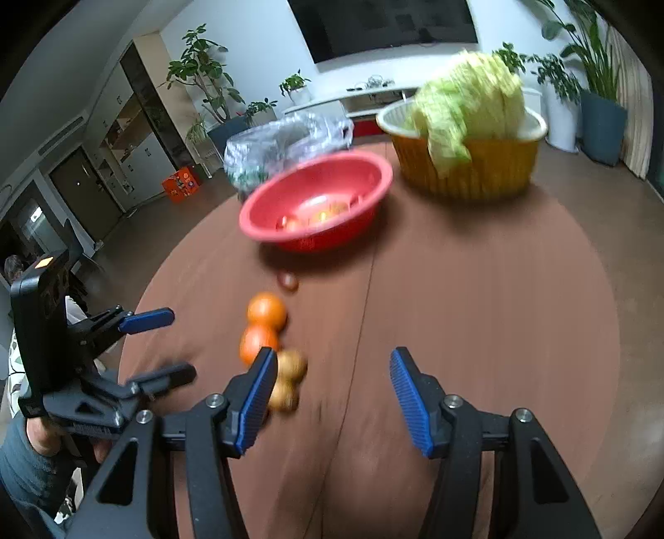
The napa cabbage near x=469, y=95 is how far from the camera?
15.6 centimeters
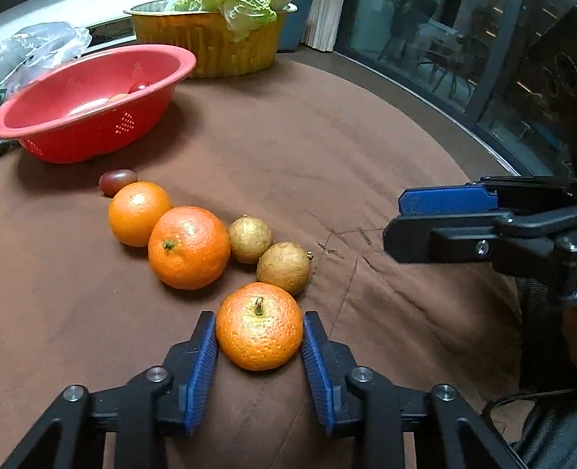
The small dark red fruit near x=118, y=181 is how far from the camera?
16.0 centimeters
